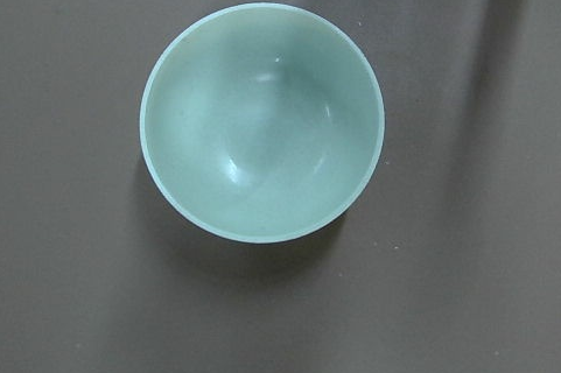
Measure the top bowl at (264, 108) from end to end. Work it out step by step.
Physical size ≈ 13.4 cm
Edges: (140, 122), (383, 122)
Apparent size = 383 − 140 = 243 px
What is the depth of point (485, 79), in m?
0.359
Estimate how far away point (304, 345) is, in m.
0.322
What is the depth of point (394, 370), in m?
0.319
